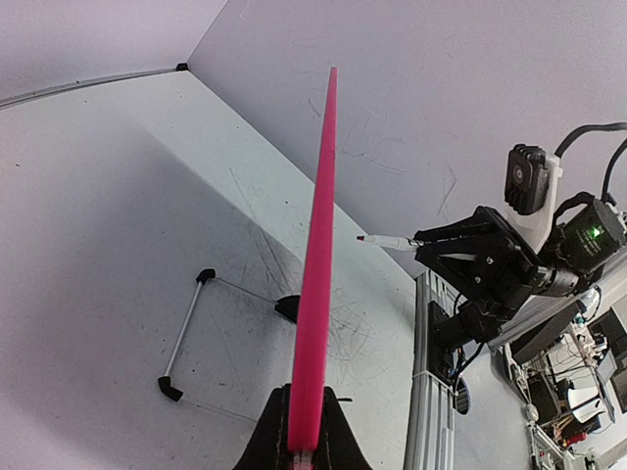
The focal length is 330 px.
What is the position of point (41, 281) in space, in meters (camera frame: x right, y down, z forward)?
(-0.235, 0.047, 0.231)

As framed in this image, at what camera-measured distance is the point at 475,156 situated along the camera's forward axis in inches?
23.83

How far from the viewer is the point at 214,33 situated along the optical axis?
25.53 inches

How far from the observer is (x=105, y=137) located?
38.5 cm

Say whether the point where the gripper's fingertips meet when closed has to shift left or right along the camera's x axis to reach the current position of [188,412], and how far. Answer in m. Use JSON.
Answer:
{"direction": "left", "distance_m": 0.104}

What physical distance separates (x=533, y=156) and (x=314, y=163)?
1.729 ft

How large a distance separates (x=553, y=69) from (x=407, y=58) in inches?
11.98

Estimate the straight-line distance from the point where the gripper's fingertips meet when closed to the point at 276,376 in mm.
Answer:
275

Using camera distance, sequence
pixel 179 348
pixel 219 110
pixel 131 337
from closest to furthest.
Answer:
1. pixel 131 337
2. pixel 179 348
3. pixel 219 110

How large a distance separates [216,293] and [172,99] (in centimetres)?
38.6

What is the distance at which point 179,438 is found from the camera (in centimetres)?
23.3

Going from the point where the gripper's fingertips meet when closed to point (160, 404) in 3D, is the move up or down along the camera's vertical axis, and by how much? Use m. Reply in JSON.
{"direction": "down", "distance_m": 0.100}

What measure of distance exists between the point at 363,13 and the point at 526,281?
1.860ft

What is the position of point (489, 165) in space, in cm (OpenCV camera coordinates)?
(37.7, -12.9, 60.5)

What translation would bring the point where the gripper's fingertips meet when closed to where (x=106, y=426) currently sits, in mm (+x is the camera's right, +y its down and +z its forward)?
(-157, 104, 105)

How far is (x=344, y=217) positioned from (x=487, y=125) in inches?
13.91

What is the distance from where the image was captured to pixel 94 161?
0.350 m

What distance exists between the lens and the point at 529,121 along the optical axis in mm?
540

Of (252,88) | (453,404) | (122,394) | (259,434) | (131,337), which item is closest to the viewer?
(259,434)

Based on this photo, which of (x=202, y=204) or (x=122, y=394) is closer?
(x=122, y=394)

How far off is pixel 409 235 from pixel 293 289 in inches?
14.53

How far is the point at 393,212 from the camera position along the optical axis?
70.8 cm

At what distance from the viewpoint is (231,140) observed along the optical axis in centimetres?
58.9

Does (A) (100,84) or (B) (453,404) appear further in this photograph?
(B) (453,404)

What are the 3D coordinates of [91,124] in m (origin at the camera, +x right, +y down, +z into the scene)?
(-0.293, -0.143, 0.379)

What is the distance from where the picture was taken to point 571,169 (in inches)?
21.42
